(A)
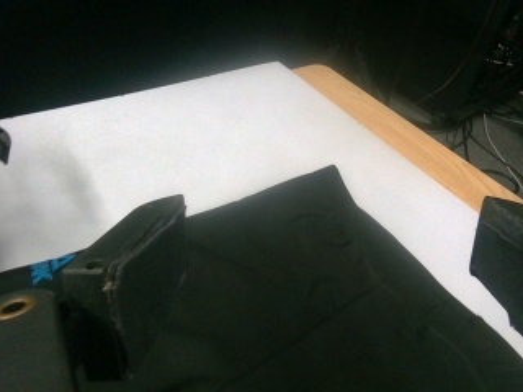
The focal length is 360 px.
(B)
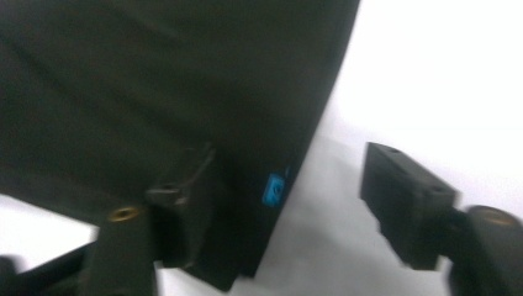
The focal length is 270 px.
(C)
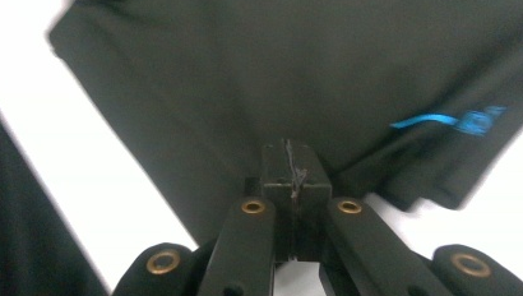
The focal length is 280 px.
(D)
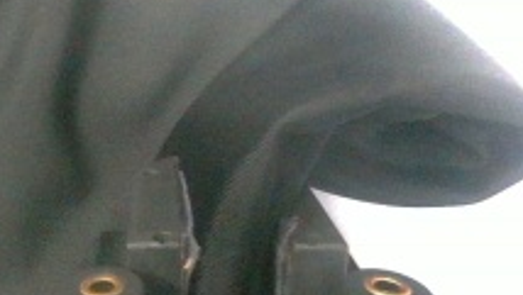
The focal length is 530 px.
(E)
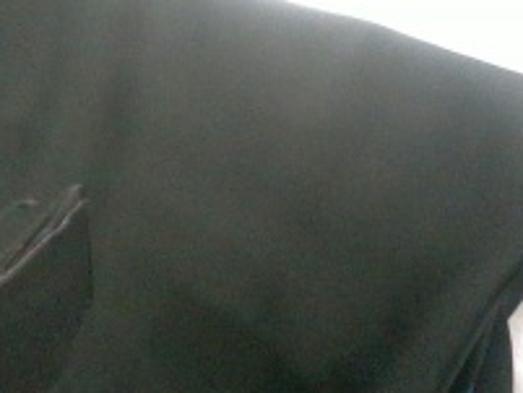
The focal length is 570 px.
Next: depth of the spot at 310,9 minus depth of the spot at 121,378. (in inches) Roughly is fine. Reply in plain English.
Approximately 2 inches.
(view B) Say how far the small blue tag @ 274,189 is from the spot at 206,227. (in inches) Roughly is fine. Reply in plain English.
Around 2 inches, point to point.
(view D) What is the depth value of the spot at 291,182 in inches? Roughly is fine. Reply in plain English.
Roughly 4 inches from the viewpoint.
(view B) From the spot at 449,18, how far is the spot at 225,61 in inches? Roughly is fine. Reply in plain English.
approx 5 inches
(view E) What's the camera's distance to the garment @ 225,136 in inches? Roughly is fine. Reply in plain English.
Approximately 5 inches.
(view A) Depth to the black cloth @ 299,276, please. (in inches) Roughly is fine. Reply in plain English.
Somewhere near 12 inches.
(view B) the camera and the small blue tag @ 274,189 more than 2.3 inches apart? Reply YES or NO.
YES
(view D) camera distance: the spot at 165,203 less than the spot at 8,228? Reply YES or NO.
YES
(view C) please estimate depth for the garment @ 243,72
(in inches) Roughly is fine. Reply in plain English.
5 inches, roughly.
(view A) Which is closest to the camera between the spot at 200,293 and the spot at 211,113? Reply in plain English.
I'd say the spot at 200,293.
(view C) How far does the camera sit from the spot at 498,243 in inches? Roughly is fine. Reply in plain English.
4 inches from the camera.
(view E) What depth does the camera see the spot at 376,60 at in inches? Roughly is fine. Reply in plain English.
The depth is 5 inches.
